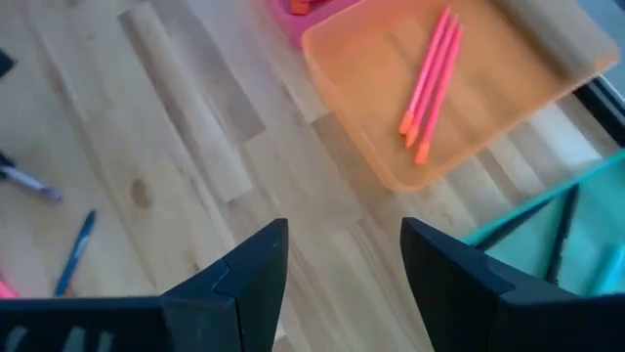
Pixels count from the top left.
To reach the pink pencil at pixel <450, 60> from the image centre, should the gripper move towards or away from the image's right edge?
towards

If the teal pen at pixel <88, 226> were exchanged with the pink pencil at pixel <450, 60>, would the teal pen at pixel <88, 226> have to travel rightward in the camera's view?
yes

If someone wants the gripper to back off from the teal pen at pixel <88, 226>, which way, left or right, should they move it in the camera's view?
right

